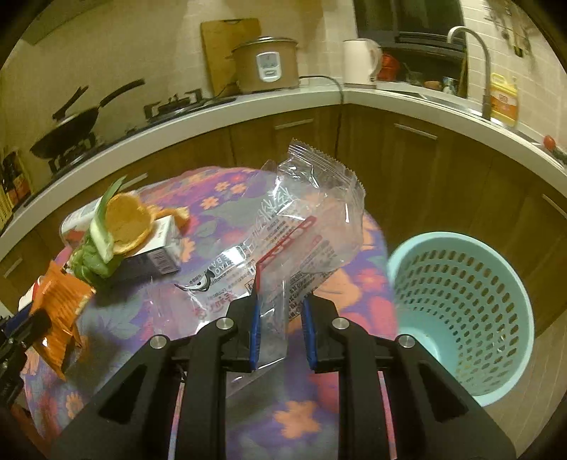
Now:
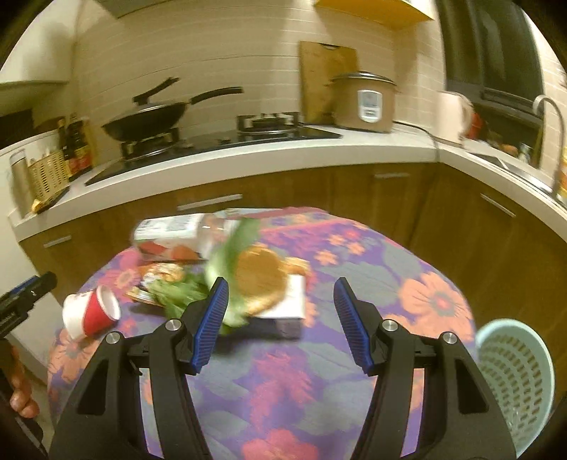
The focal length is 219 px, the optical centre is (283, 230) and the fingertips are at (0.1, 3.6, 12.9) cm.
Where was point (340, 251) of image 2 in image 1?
[223, 194]
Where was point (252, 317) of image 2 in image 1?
[128, 258]
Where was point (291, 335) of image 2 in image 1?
[168, 271]
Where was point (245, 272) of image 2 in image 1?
[113, 220]
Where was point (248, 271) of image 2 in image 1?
[116, 219]
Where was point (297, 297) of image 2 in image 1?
[164, 232]
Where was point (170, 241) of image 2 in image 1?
[84, 224]
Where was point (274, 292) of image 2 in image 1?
[143, 232]
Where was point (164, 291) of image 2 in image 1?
[73, 261]
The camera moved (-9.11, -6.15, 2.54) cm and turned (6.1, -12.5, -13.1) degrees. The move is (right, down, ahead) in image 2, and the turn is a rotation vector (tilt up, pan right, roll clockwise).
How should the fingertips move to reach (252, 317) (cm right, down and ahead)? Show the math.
Same point in image 1: (128, 258)
Lens distortion: too large to triangulate
Estimated depth ≈ 18.5 cm
Right of the camera ≈ -2.8 cm
Down from the camera ≈ 7.9 cm
From the fingertips = (right, down, depth) - fingertips = (-2.8, 7.9, 18.5) - (0.1, 3.6, 12.9) = (-2.9, 4.3, 5.6) cm
Would the fingertips close on that exact spot? no
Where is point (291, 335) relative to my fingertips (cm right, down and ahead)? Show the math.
Same point in image 1: (168, 271)
Lens distortion: too large to triangulate
Estimated depth ≈ 19.7 cm
Right of the camera ≈ 0.8 cm
Down from the camera ≈ 10.4 cm
From the fingertips = (right, down, depth) - fingertips = (0.8, 10.4, 19.7) - (0.1, 3.6, 12.9) = (0.7, 6.8, 6.8) cm
Would the fingertips close on that exact spot? no
